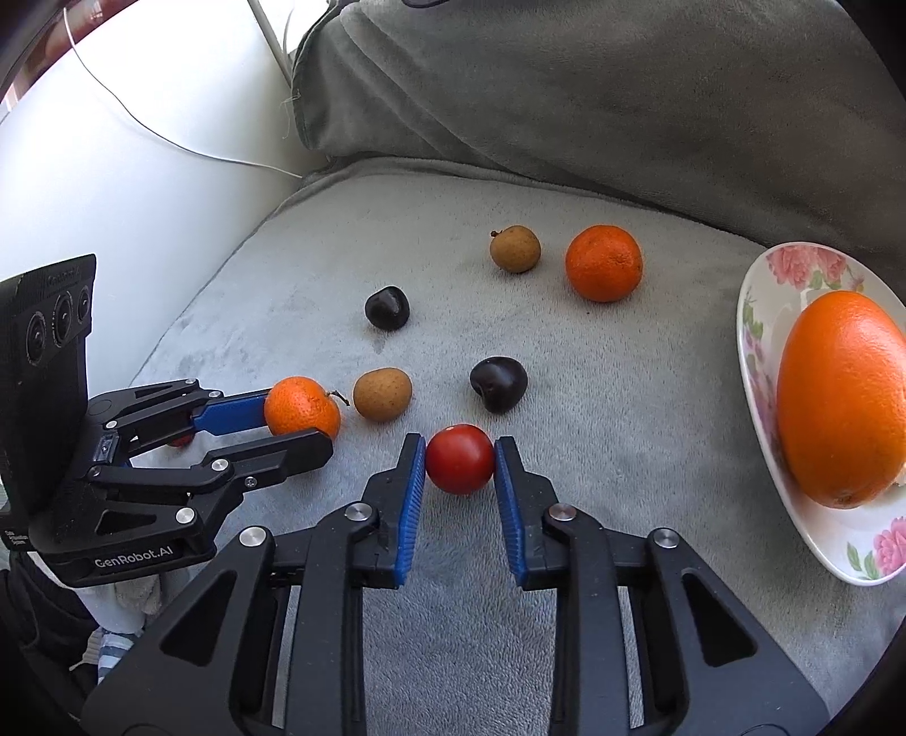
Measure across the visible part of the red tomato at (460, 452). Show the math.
Physical span: about 2.5 cm
Endpoints: (460, 423), (460, 495)
Span in the image = 495 - 423 = 72 px
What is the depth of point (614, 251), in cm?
14.6
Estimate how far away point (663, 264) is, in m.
0.170
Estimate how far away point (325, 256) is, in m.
0.264
